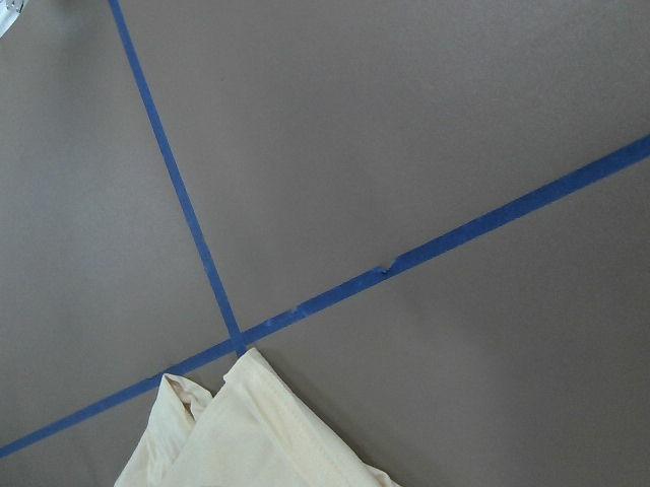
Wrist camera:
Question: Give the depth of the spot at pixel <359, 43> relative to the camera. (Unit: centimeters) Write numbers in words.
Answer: Thirty centimetres.

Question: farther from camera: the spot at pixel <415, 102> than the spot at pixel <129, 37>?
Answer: No.

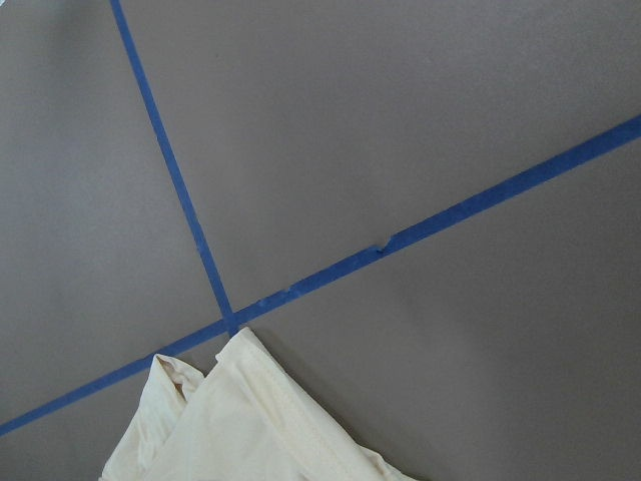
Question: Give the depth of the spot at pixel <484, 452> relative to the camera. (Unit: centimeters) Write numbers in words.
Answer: Twenty-six centimetres.

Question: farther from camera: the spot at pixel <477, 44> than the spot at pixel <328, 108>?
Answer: No.

